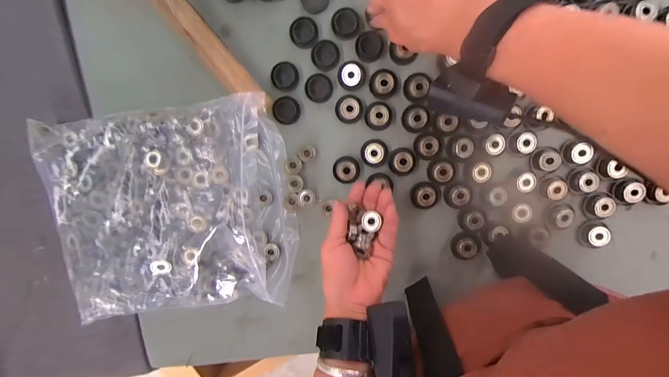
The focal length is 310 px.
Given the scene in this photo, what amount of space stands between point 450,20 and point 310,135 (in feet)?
0.595

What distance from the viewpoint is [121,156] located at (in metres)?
0.334

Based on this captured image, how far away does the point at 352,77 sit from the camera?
344 mm

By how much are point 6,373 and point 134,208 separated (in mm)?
370

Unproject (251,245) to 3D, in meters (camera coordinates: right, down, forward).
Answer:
(-0.098, 0.067, 0.366)

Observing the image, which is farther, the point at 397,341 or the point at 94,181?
the point at 94,181

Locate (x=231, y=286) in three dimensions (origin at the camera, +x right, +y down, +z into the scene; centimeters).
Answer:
(-12.3, 11.7, 36.6)

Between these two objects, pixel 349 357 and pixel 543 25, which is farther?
pixel 349 357

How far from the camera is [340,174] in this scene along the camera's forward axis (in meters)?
0.358

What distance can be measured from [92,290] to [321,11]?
0.418 m

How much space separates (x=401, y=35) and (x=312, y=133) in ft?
0.461

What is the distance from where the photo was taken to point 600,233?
34.8 centimetres

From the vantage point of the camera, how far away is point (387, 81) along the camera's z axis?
34.2cm

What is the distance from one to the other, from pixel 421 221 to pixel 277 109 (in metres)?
0.216

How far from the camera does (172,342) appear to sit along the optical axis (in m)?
0.535

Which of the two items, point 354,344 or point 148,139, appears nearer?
point 354,344

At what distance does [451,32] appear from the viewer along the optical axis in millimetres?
255

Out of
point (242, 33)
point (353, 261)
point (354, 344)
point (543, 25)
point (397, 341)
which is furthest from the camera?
point (242, 33)

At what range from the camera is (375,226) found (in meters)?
0.329

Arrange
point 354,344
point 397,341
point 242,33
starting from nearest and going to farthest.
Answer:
point 397,341, point 354,344, point 242,33

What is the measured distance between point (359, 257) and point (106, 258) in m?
0.280

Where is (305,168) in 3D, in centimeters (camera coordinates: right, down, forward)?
(-3.5, -2.4, 37.0)

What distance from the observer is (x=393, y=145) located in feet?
1.181
